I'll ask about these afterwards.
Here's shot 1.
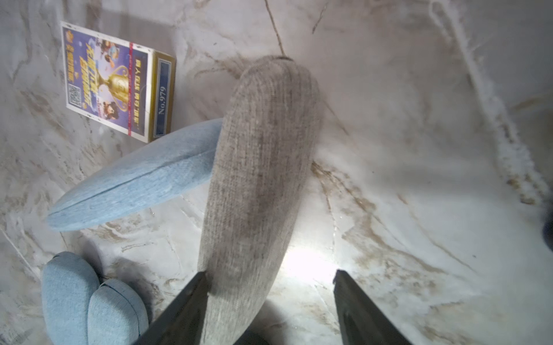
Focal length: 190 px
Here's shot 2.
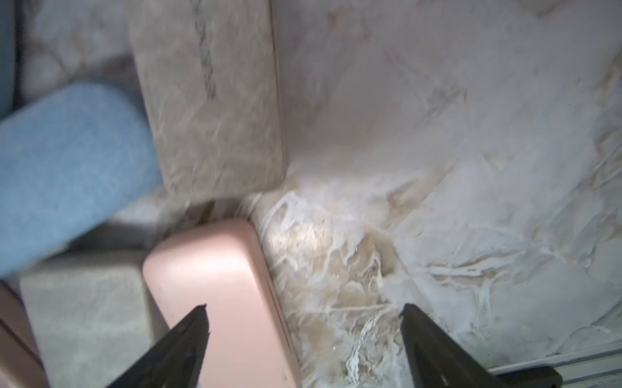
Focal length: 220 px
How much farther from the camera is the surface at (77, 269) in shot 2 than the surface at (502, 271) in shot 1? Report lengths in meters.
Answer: 0.022 m
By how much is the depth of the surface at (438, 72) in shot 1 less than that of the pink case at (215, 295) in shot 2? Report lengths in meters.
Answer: 0.044 m
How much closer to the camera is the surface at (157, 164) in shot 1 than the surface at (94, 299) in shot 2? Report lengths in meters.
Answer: 0.037 m
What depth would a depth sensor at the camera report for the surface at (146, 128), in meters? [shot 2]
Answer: 0.116 m
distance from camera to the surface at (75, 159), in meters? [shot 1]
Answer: 0.202 m
